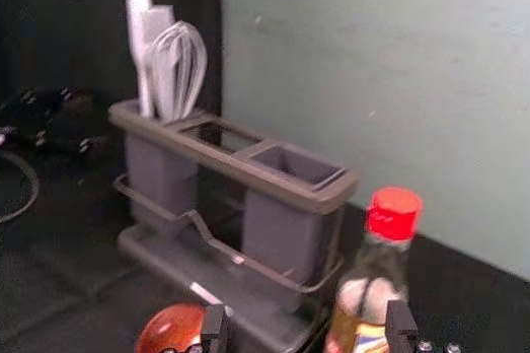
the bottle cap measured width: 3 cm.
